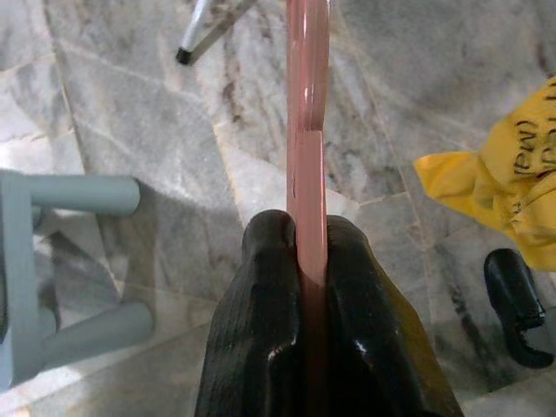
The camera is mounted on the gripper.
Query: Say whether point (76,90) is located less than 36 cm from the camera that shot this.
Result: No
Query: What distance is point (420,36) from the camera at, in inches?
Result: 26.6 in
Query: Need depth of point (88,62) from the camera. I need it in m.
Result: 0.820 m
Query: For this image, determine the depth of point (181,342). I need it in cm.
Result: 74.1 cm
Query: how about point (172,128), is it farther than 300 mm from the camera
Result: Yes
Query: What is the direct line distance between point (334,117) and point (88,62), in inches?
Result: 23.5 in
